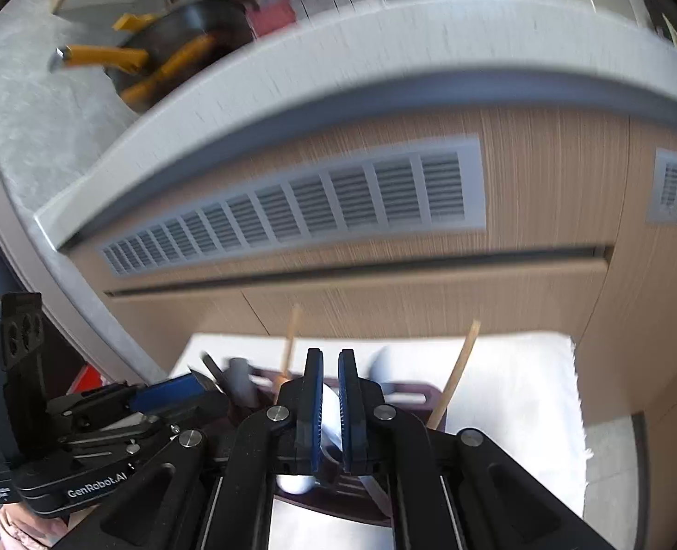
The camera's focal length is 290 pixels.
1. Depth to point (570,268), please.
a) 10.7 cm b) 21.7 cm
b)
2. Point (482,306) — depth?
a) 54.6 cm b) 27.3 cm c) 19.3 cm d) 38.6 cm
b)
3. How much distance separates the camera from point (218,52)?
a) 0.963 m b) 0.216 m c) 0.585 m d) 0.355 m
d)
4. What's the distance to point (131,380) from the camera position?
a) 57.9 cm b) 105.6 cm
a)
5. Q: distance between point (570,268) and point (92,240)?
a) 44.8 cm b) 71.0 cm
b)
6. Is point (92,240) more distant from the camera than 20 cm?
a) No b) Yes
b)
